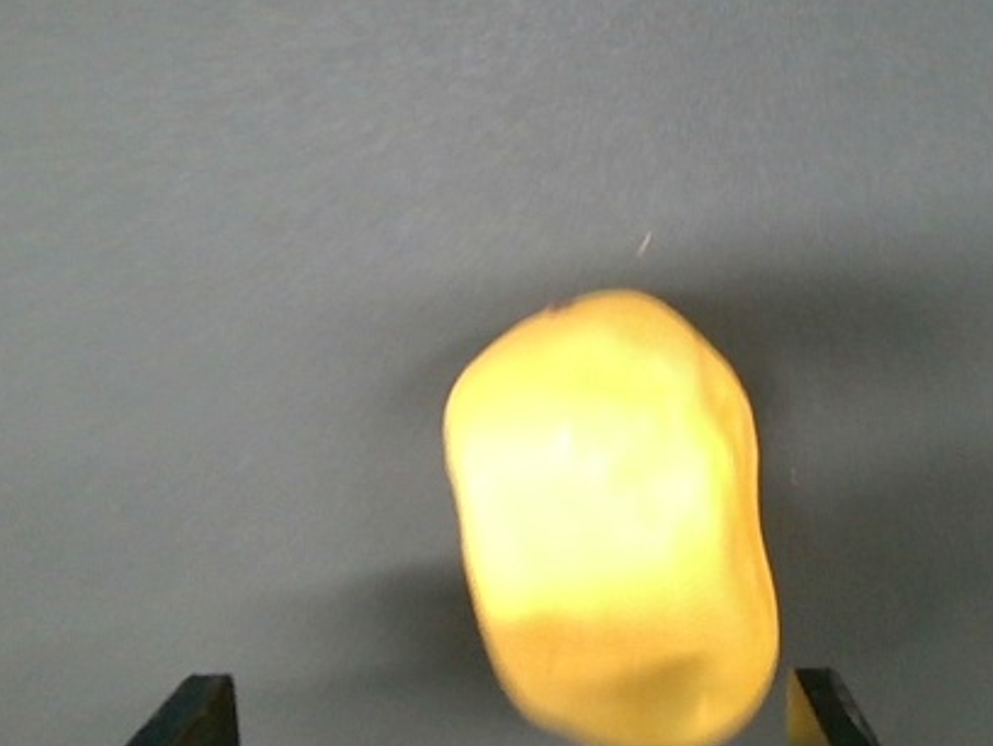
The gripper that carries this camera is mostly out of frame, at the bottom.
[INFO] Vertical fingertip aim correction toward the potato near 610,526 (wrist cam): Up
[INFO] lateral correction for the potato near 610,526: Right 1.6 cm
